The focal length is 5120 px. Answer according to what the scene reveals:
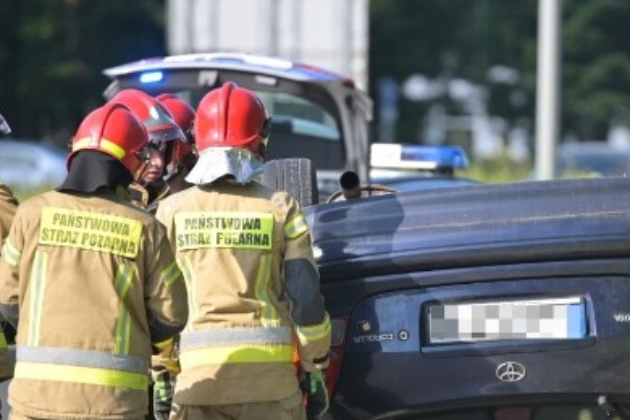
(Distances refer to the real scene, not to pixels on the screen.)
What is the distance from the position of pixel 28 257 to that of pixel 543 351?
1.51m

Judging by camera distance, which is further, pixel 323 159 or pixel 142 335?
pixel 323 159

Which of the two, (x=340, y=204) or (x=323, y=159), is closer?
(x=340, y=204)

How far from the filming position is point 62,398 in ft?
47.9

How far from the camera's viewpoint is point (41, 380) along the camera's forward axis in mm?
14654

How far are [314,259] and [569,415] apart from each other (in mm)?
868

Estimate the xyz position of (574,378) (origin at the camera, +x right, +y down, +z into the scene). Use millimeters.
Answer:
(746, 485, 14711)

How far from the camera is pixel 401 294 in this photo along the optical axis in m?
14.9

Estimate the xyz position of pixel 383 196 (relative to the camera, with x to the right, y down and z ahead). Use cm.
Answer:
(21, -4, 1583)

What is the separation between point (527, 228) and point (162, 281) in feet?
3.56

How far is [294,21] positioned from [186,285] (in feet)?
147

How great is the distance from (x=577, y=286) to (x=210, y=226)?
3.60ft

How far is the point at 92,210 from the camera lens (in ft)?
48.2

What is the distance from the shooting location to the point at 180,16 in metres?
60.7

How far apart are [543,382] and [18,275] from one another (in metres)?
1.56

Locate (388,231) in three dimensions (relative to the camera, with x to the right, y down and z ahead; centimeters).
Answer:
(22, 6, 1515)

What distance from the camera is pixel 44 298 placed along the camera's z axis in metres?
14.7

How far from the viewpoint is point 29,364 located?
14.7 meters

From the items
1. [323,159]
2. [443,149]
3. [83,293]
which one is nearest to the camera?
[83,293]

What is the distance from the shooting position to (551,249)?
48.4 feet

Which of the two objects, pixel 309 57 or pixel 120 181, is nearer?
pixel 120 181

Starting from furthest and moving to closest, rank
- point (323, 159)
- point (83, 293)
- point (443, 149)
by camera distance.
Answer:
point (443, 149)
point (323, 159)
point (83, 293)

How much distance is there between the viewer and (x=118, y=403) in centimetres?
1468
